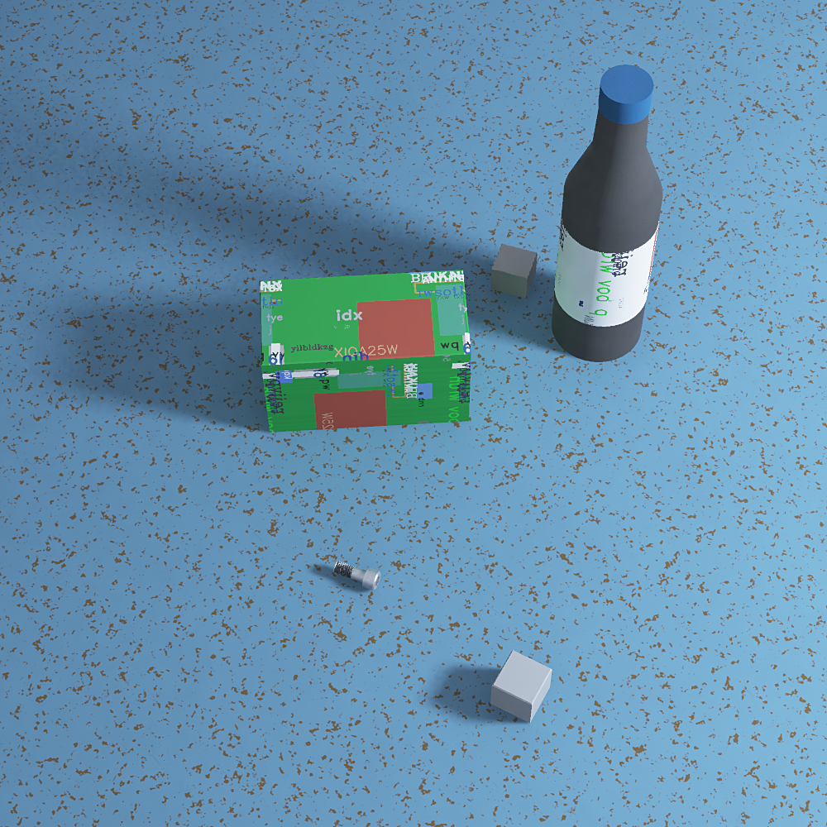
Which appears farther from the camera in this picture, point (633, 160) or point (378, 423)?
point (378, 423)

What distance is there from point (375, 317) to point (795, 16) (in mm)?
462

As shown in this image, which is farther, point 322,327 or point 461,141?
point 461,141

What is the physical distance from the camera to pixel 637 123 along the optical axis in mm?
1071

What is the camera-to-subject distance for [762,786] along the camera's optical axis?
1.075m

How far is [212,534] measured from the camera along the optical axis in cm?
116.9

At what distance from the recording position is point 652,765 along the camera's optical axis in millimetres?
1083

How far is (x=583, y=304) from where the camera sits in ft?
3.909

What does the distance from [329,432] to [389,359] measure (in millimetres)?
85

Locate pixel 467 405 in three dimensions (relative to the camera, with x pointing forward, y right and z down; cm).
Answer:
(119.8, 3.4, -0.5)

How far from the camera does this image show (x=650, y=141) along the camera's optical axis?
1.344 metres

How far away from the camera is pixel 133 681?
1114 mm

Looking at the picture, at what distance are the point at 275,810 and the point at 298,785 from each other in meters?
0.020

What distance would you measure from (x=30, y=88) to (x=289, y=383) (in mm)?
366

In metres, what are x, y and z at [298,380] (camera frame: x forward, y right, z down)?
(1.162, -0.071, -0.020)

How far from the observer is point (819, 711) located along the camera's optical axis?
1101mm
